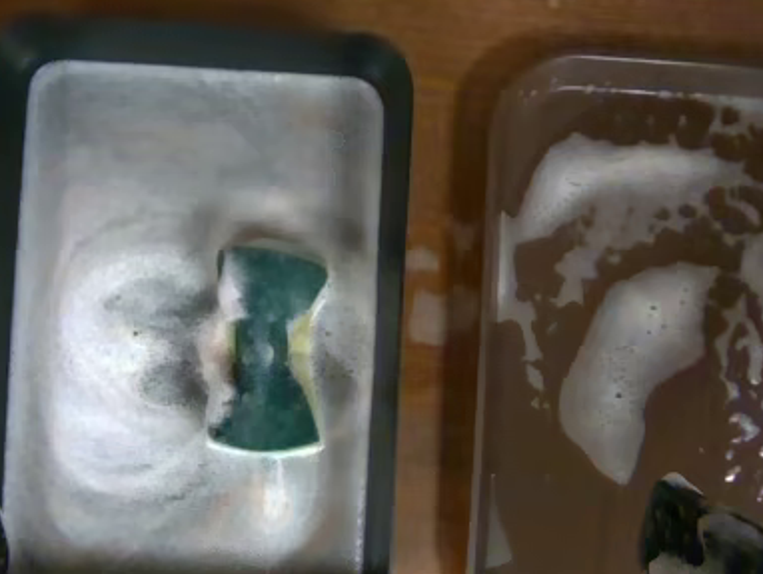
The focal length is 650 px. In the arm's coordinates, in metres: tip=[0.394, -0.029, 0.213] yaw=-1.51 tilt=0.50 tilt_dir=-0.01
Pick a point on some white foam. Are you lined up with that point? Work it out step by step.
White foam: at (642, 343)
Going straight down, the gripper lands at: (306, 387)
Error right in the picture ≈ 0.169 m
Error up in the picture ≈ 0.020 m
Picture right, in the arm's axes = (cos(yaw), sin(yaw)) = (cos(-1.51), sin(-1.51)) = (0.061, -0.998)
Picture up, in the arm's axes = (-sin(yaw), cos(yaw)) = (0.998, 0.061)
Move = error right × picture right + error up × picture up = 0.169 × (0.061, -0.998) + 0.020 × (0.998, 0.061) = (0.030, -0.167) m
New position = tip + move = (0.394, -0.029) + (0.030, -0.167) = (0.424, -0.196) m
Distance to move = √(0.030² + (-0.167)²) = 0.170 m
Lined up (within 0.02 m)? 0.170 ≥ 0.02, so no
